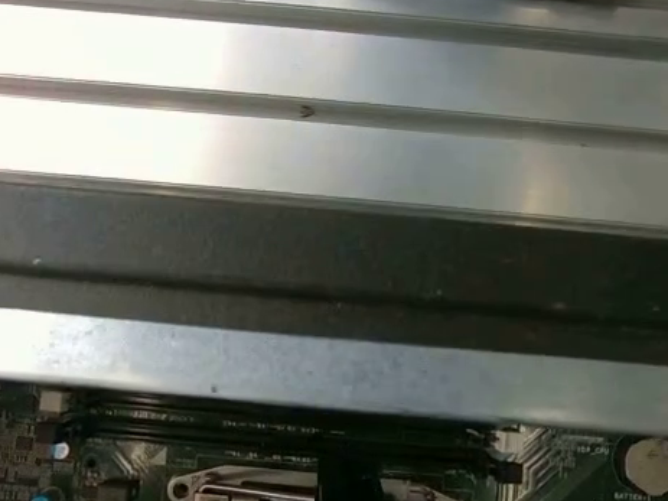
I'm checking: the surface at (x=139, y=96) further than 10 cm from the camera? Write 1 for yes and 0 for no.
1
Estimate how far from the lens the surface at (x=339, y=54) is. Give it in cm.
About 23.7 cm.
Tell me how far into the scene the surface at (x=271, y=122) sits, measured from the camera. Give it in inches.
About 9.2 in.
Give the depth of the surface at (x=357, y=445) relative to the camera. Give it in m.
About 0.196 m.
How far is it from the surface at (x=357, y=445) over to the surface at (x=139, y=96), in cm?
About 16.1 cm.
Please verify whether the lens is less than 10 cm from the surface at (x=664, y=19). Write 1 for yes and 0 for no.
0
